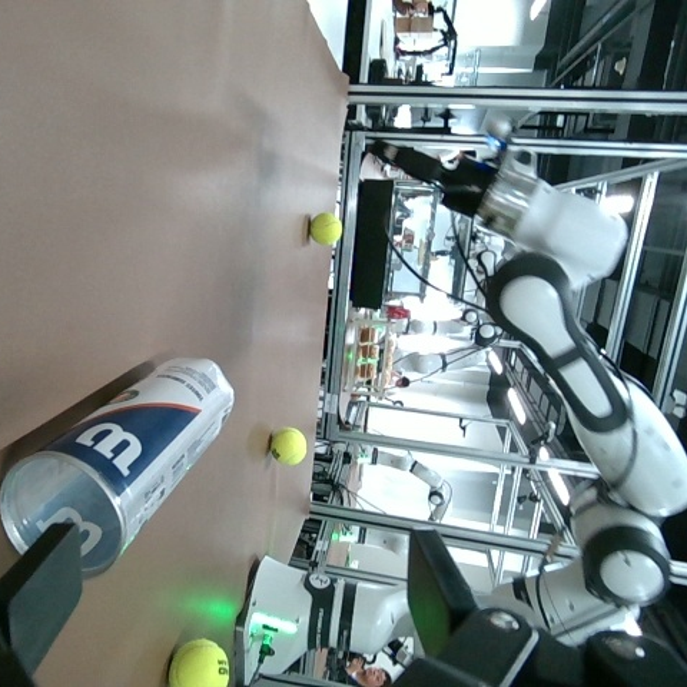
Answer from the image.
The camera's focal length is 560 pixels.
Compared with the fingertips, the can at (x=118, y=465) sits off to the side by 0.08 m to the left.
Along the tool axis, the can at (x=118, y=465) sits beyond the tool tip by 0.15 m.
